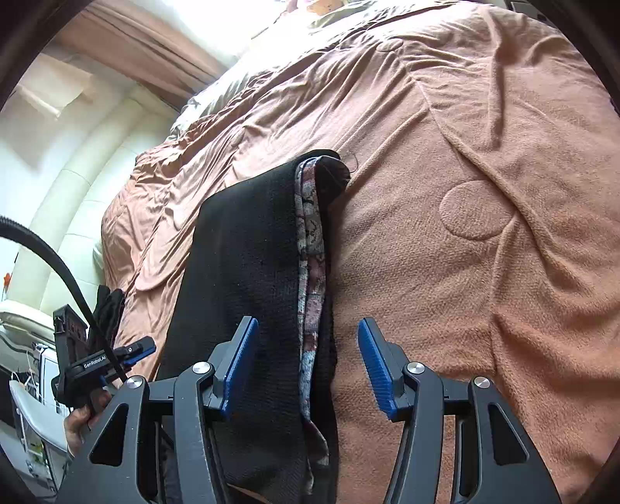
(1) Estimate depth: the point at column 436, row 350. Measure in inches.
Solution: about 5.4 in
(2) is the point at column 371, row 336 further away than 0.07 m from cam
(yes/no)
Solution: yes
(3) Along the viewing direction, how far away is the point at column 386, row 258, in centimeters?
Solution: about 18.7 cm
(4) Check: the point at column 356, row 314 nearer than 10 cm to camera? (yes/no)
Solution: no
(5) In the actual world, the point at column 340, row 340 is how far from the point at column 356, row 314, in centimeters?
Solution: about 2.3 cm
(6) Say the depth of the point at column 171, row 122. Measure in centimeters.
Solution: about 131.9 cm
